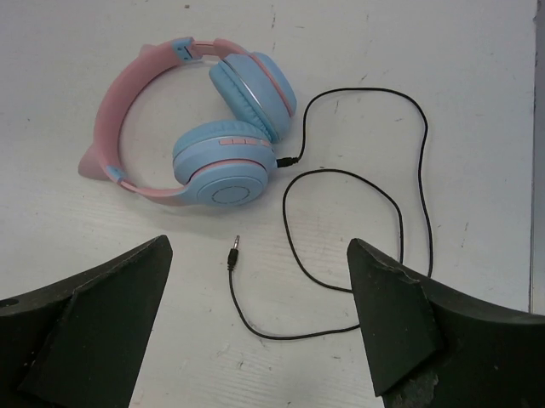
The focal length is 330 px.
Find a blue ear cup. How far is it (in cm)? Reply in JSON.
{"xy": [224, 161], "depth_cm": 26.2}
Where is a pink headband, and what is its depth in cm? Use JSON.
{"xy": [100, 163], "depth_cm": 32.7}
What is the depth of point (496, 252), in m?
0.285
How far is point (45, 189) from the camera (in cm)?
36.0
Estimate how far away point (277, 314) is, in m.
0.296
